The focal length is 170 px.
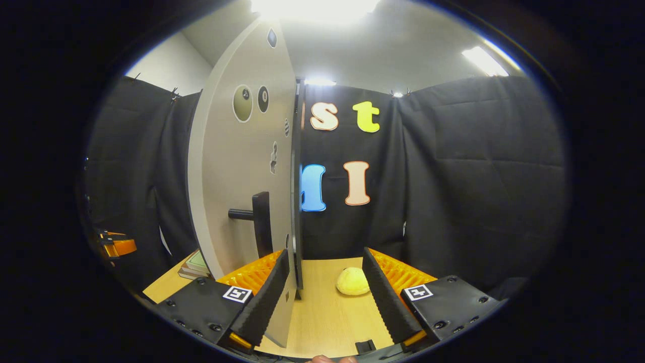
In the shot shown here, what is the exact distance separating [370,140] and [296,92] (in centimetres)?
71.7

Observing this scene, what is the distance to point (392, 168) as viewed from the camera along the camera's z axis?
97.0cm

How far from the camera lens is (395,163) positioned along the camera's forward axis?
0.96 meters

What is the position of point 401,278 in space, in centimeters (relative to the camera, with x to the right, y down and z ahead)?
(5.5, 7.3, 8.5)

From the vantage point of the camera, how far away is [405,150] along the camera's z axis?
3.037 feet

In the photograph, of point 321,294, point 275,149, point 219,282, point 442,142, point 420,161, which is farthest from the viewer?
point 420,161

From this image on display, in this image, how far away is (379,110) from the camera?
1000mm

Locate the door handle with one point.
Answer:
[259, 221]

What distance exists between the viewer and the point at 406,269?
9.5cm

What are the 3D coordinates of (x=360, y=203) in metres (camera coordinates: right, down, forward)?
(0.229, 0.130, 0.977)

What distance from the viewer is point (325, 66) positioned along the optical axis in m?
0.96

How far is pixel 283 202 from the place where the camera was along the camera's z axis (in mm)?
349

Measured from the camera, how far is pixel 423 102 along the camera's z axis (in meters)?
0.77

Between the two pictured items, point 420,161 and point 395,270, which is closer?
point 395,270

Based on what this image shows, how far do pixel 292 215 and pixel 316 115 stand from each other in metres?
0.76

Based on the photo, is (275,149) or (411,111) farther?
(411,111)

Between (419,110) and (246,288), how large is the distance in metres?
1.18

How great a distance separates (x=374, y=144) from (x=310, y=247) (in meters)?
0.85
